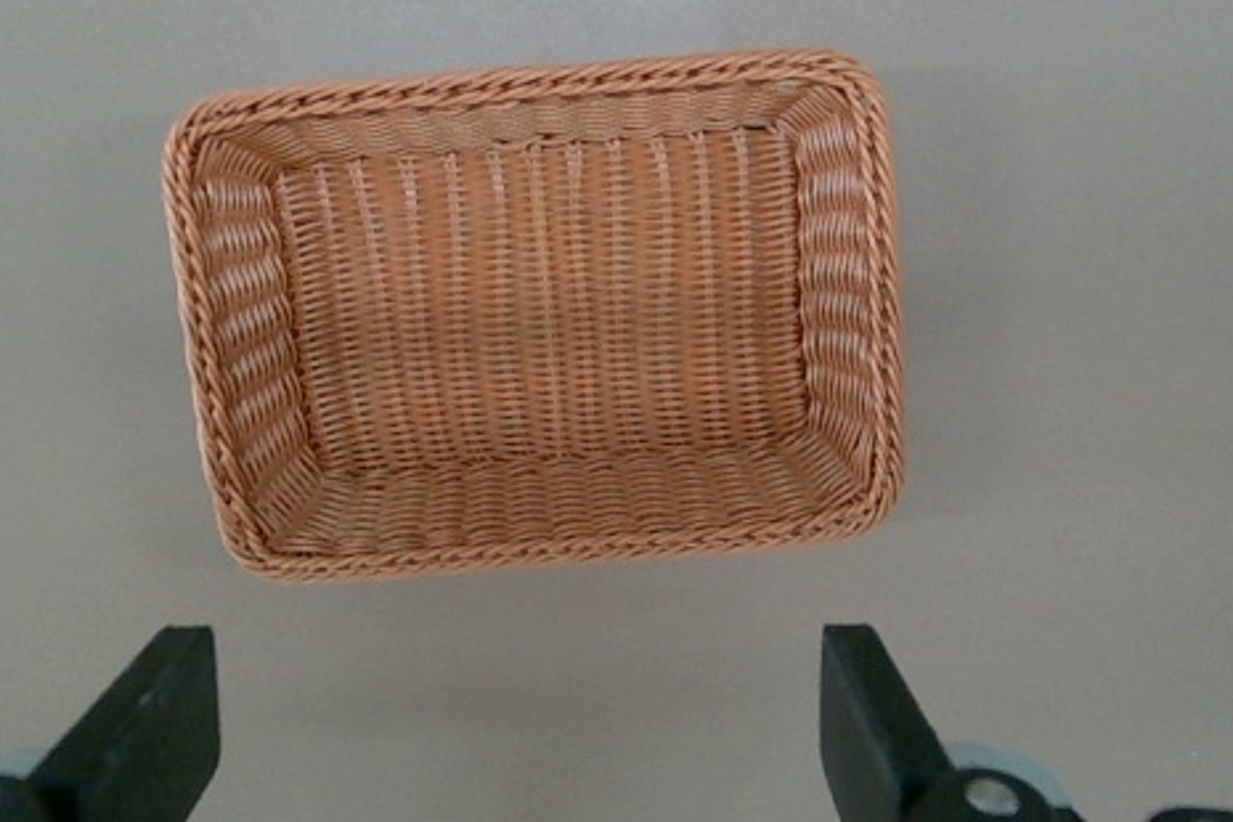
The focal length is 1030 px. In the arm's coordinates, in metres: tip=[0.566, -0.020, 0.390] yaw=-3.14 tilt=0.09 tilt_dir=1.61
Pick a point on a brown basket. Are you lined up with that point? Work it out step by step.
Brown basket: pixel (515, 314)
Spot straight below the gripper: (564, 248)
Offset right in the picture ≈ -0.027 m
Offset up in the picture ≈ -0.035 m
Picture right, in the arm's axes = (cos(yaw), sin(yaw)) = (cos(-3.14), sin(-3.14)) = (-1.000, -0.002)
Picture up, in the arm's axes = (-sin(yaw), cos(yaw)) = (0.002, -1.000)
Move = offset right × picture right + offset up × picture up = -0.027 × (-1.000, -0.002) + (-0.035) × (0.002, -1.000) = (0.027, 0.035) m
Goal = tip + move = (0.566, -0.020) + (0.027, 0.035) = (0.593, 0.015) m
Length of the move = √(0.027² + 0.035²) = 0.044 m
Lined up (within 0.02 m)? 0.044 ≥ 0.02, so no
